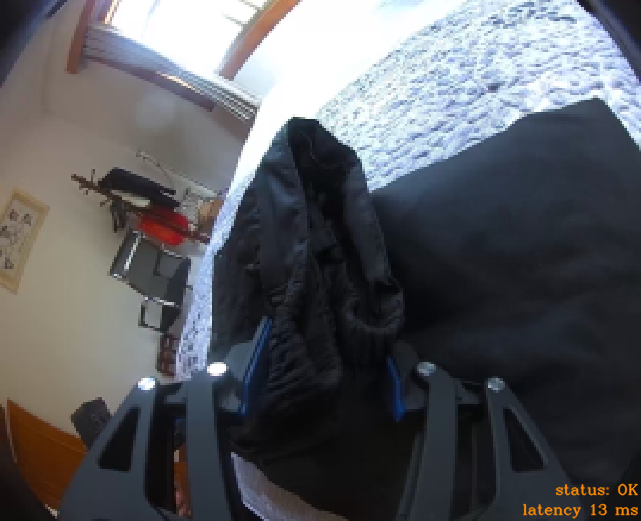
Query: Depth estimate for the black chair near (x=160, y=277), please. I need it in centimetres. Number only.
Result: 176
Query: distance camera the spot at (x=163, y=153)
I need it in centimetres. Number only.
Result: 204
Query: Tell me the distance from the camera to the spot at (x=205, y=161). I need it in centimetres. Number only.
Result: 228
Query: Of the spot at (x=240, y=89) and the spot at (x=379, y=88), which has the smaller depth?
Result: spot at (x=379, y=88)
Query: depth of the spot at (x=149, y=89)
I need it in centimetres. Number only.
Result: 143
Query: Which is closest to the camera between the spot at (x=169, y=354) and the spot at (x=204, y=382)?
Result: spot at (x=204, y=382)
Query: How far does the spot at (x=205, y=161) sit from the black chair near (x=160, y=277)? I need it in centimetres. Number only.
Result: 132
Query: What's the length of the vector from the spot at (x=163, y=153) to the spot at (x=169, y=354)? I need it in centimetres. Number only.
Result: 201
